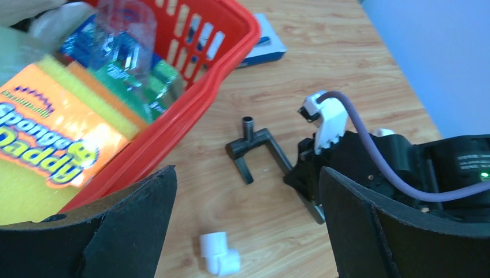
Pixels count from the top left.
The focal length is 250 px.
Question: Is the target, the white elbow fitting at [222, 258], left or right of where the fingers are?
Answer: The white elbow fitting at [222, 258]? left.

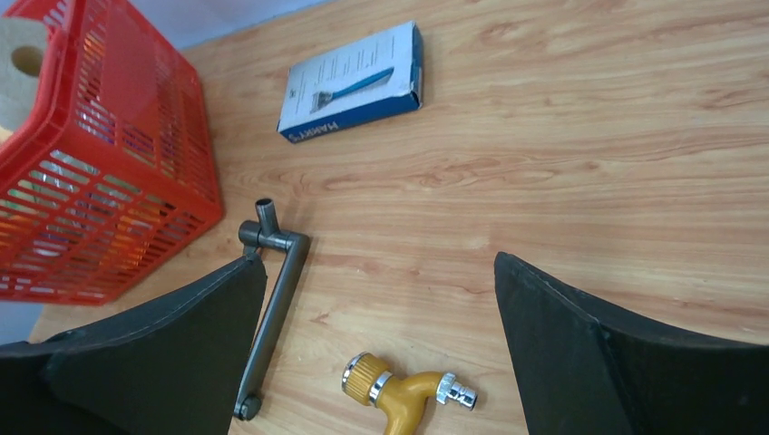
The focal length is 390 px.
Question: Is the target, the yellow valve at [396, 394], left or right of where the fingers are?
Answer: The yellow valve at [396, 394]? right.

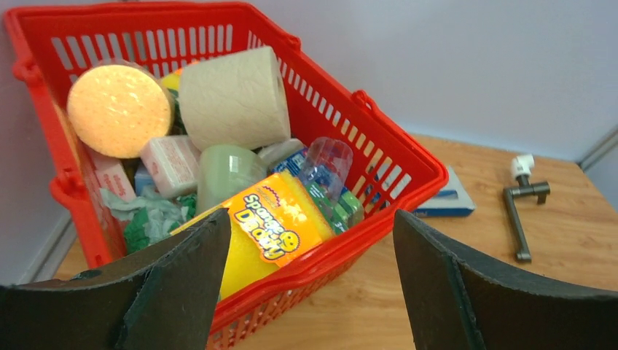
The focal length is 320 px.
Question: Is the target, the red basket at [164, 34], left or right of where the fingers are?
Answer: The red basket at [164, 34]? left.

